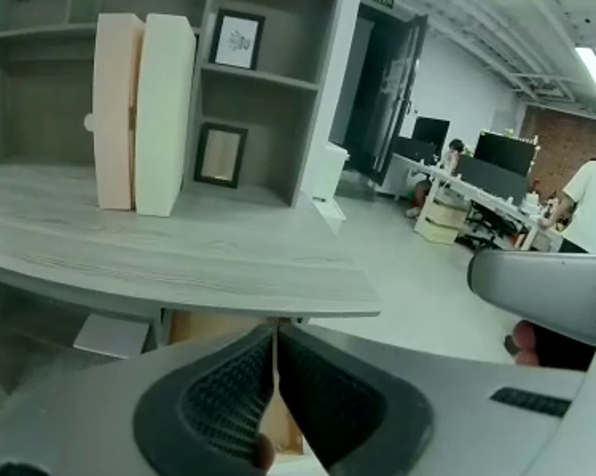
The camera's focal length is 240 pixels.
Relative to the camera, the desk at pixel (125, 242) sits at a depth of 292mm.
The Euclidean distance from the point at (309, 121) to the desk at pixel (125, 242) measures 427mm.
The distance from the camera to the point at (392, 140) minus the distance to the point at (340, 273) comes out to 2635mm.
